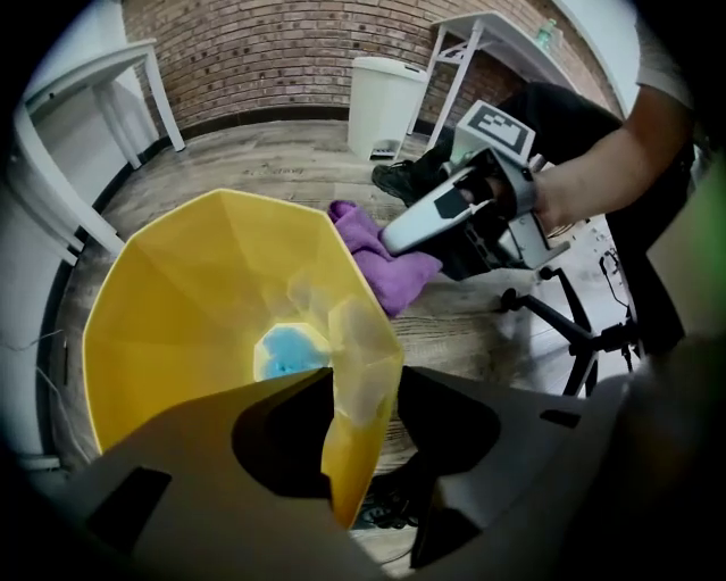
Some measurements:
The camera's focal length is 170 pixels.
What is the distance between the camera and the spot at (506, 315)?
(a) 105.0 cm
(b) 43.9 cm
(c) 67.9 cm
(d) 28.4 cm
-> (b)
Looking at this photo, what's the depth of the spot at (523, 271)?
(a) 53.3 cm
(b) 13.0 cm
(c) 20.8 cm
(d) 33.3 cm
-> (a)
From where this photo was taken, how far away is the spot at (238, 159)?
(a) 307.8 cm
(b) 97.5 cm
(c) 54.8 cm
(d) 173.2 cm
-> (c)
Please report the distance between the lens and the spot at (345, 146).
(a) 290.2 cm
(b) 67.5 cm
(c) 139.9 cm
-> (b)
In the actual world, the spot at (238, 159) is how far from the spot at (400, 329)?
(a) 138.2 cm
(b) 94.6 cm
-> (b)
